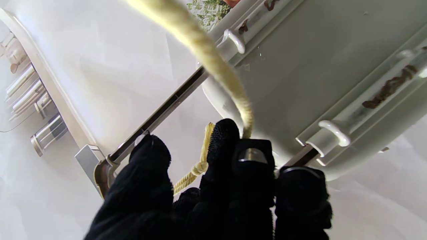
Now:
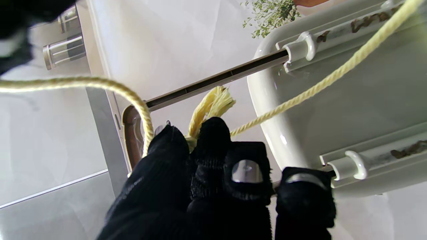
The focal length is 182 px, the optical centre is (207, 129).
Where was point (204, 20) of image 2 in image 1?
[160, 55]
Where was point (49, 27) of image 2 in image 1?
[31, 118]
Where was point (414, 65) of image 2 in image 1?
[343, 11]
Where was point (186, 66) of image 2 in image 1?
[160, 101]
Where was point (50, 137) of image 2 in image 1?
[60, 219]
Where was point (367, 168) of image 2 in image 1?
[346, 132]
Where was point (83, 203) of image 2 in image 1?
out of view
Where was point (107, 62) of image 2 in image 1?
[89, 128]
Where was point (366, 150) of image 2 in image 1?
[338, 114]
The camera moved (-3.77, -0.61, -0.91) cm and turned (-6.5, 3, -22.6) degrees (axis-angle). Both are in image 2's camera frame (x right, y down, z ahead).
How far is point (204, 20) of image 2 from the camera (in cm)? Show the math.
In image 1: (160, 55)
Lens distortion: small
With the camera's turn undone = (160, 55) rotated by (6.5, -3, 22.6) degrees = (186, 14)
Shift in x = 186 - 204 = -18 px
Pixels from centre = 186 - 207 = -21 px
Depth = (focal length * move right - pixels from centre * move ahead) / shift = (182 * (-3.77) - (-21) * (-0.91)) / (-18) = (-686.14 - 19.11) / (-18) = -705.25 / (-18) = 39.2 cm
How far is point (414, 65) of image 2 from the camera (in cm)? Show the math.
In image 1: (343, 11)
Lens distortion: too large to triangulate
Depth: about 13.1 cm
